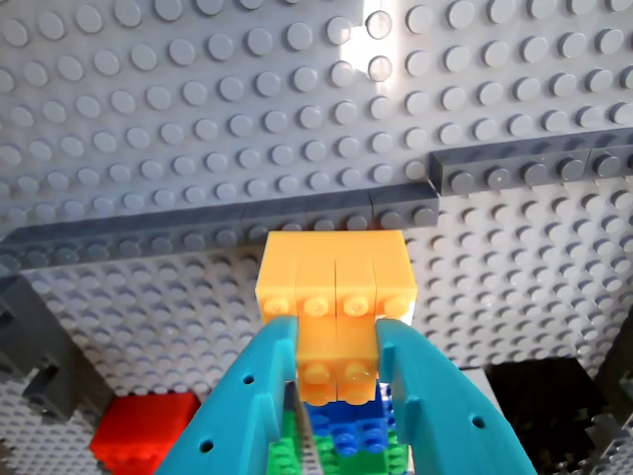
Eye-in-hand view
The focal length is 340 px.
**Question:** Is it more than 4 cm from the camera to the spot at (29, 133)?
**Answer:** Yes.

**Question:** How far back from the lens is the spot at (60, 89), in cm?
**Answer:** Depth: 7.1 cm.

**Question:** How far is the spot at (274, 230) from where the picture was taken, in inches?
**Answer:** About 3.1 in from the camera.

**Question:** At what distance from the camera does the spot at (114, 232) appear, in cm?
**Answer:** Estimated at 8.1 cm.

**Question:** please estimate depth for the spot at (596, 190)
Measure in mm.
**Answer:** 86 mm or so.

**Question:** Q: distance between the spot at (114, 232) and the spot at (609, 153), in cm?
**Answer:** It's about 10.9 cm.

